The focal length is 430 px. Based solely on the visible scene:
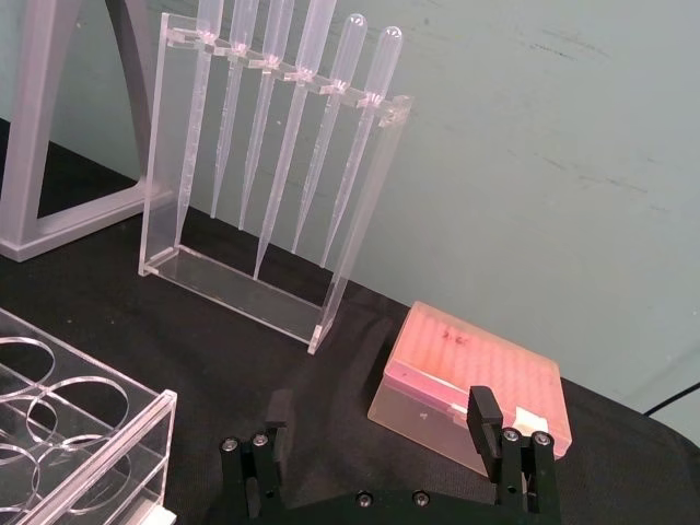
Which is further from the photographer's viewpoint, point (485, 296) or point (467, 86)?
point (485, 296)

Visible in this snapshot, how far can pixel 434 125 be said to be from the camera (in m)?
0.61

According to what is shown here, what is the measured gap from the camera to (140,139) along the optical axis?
0.40 m

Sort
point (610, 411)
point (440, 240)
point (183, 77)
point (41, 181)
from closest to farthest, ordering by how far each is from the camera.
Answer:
point (183, 77) → point (41, 181) → point (610, 411) → point (440, 240)

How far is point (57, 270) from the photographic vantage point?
29.9 centimetres

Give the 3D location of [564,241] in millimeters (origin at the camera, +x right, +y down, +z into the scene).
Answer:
(312, -32, 621)

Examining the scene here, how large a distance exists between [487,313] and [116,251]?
0.56m

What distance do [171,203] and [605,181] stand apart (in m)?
0.54

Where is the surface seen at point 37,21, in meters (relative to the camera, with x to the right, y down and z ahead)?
(-0.193, -0.150, 0.265)

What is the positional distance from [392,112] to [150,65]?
23.5 centimetres

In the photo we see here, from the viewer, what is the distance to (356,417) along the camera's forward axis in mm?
272

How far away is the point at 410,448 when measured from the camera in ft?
0.86

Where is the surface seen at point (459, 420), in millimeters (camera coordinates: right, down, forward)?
(63, 90, 245)

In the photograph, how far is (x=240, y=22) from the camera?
25.6cm

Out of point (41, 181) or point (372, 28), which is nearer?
point (41, 181)

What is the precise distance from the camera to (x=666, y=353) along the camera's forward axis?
0.64 m

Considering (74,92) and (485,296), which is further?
(74,92)

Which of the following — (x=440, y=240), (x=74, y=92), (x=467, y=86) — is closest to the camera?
(x=467, y=86)

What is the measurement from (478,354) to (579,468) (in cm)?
11.1

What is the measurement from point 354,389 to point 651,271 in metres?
0.53

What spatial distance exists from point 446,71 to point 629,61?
0.21 meters

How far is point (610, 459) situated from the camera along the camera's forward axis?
1.003ft

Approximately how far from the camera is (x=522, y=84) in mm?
550
